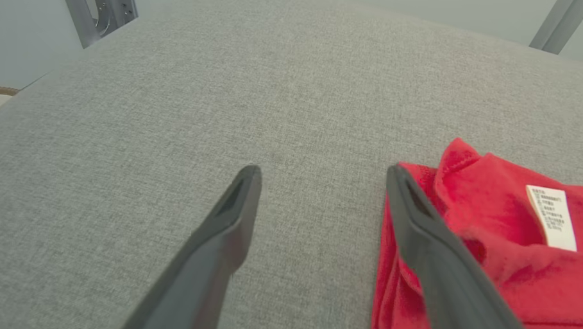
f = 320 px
What's the camera depth reading for pixel (355,82)? Give it in mm. Roughly is fine. Answer: 251
Depth order question: does pixel (54,189) come after pixel (277,69) going away from the camera? (yes/no) Answer: no
From where this photo was taken, how far away is pixel (438,69)? Give it in mm. Roughly is fine. Answer: 278
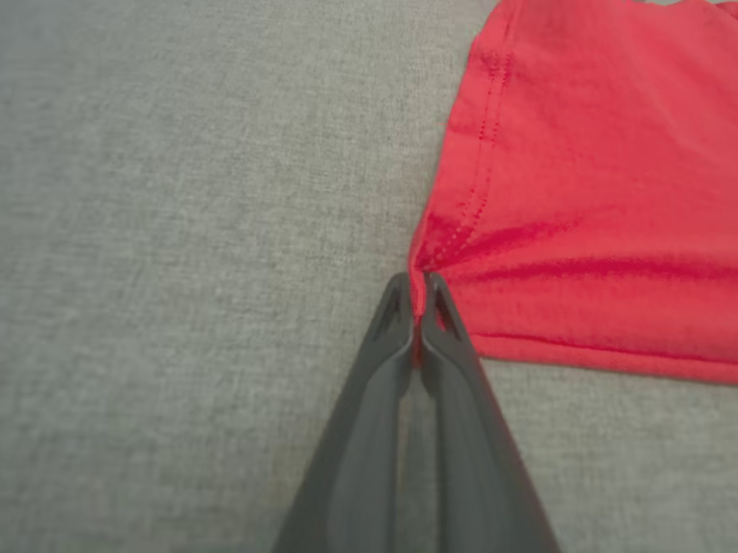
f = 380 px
What's the camera depth reading for pixel (219,389)? Give it in mm. Roughly is fine. Answer: 86
Depth order question: does pixel (443,333) come after pixel (730,280) going away from the camera? (yes/no) Answer: no
From where this photo was taken, how far away is pixel (214,310)? Give it in mm. Roughly is fine. Answer: 94
